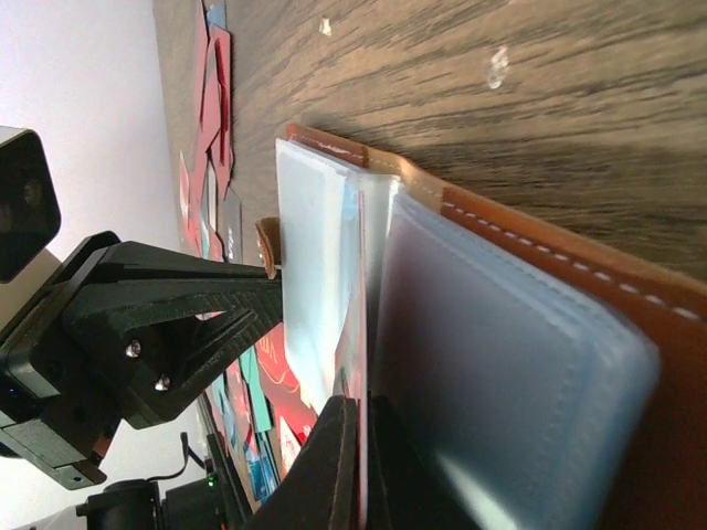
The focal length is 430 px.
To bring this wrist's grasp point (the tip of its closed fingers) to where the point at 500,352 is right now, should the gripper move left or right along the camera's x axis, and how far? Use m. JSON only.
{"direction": "right", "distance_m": 0.021}

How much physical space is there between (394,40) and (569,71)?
0.050 metres

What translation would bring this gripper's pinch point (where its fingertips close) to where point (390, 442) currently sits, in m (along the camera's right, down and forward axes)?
(0.005, -0.005, -0.025)

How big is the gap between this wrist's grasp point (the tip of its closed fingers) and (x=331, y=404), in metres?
0.013

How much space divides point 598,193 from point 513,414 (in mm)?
34

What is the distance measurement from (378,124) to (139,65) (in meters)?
0.689

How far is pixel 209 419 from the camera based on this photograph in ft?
2.034

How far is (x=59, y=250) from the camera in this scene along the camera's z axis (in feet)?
2.133

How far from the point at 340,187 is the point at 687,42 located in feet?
0.230

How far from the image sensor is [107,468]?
74.5 centimetres

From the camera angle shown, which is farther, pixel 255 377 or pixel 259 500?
pixel 259 500

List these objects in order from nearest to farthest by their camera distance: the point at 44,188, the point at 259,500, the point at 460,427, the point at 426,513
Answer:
the point at 426,513
the point at 460,427
the point at 44,188
the point at 259,500

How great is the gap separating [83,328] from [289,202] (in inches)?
3.49

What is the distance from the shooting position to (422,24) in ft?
0.299

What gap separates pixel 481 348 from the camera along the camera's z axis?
0.226 feet

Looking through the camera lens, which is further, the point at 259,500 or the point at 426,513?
the point at 259,500

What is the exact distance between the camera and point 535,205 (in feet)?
0.234

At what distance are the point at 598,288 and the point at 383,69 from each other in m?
0.077

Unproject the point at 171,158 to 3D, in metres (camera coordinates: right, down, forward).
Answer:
(-0.255, -0.151, 0.609)

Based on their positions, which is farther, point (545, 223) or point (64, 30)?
point (64, 30)

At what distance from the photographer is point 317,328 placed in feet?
0.464

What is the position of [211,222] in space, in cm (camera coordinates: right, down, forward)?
(-11.9, -3.6, 36.6)

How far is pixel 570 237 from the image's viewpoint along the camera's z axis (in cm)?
5.9

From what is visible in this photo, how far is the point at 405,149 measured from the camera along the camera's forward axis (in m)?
0.102

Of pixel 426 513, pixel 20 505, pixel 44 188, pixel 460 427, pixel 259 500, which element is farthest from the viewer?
pixel 20 505

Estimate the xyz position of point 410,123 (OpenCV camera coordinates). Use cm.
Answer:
(1.4, -3.3, 9.9)

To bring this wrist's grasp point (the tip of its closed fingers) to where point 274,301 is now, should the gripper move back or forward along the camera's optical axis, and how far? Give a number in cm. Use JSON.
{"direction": "forward", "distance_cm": 7.8}
